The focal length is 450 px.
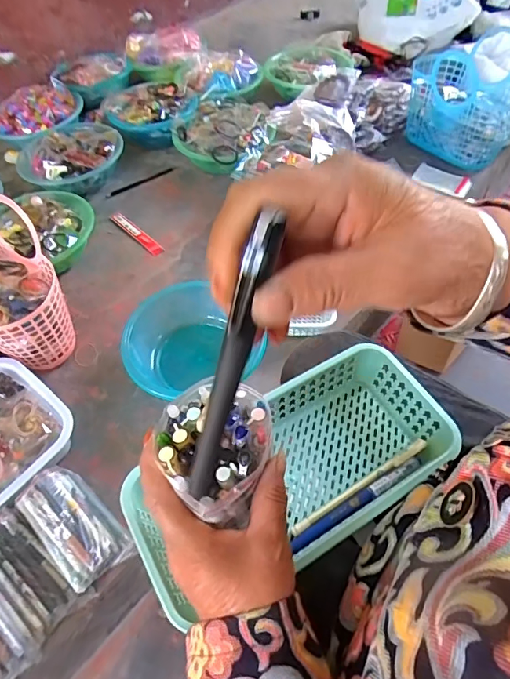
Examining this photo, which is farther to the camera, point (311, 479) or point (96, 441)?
point (96, 441)

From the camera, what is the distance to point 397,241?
16.7 centimetres

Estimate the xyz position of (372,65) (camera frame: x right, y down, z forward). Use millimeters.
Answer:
(363, -849, 1387)

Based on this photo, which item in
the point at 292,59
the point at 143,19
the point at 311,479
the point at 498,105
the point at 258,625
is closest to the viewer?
the point at 258,625

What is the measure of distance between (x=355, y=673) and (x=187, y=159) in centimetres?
108.7

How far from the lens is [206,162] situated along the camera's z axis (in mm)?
1041

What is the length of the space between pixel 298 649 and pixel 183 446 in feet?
0.420

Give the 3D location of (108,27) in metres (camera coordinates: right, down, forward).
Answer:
(-0.496, -1.056, 1.518)

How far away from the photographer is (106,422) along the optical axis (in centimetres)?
72.5

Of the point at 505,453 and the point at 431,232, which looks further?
the point at 505,453

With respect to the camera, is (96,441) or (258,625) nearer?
(258,625)

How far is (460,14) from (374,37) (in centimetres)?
30.2

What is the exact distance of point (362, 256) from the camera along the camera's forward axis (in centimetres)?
16.5

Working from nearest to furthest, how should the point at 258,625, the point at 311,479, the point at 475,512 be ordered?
the point at 475,512, the point at 258,625, the point at 311,479

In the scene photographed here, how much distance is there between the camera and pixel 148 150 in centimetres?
116.4

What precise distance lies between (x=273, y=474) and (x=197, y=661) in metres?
0.110

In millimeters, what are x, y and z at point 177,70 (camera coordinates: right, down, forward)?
(-229, -798, 1327)

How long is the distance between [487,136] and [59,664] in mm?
1239

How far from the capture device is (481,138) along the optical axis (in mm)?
996

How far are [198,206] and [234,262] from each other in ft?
3.029

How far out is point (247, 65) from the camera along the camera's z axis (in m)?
1.243

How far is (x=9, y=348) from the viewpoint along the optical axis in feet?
2.290

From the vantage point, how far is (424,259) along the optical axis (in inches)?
6.62
